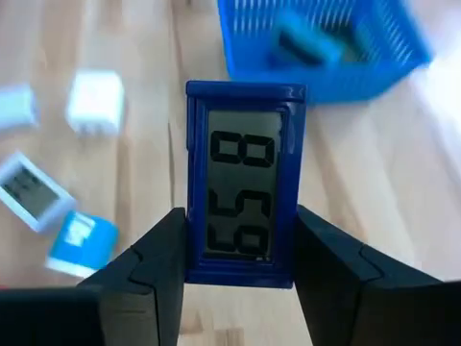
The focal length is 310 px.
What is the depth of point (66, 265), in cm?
20.0
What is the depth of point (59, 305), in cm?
3.5
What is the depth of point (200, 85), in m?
0.081
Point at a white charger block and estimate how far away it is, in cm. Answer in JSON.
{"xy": [95, 107], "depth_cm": 25.4}
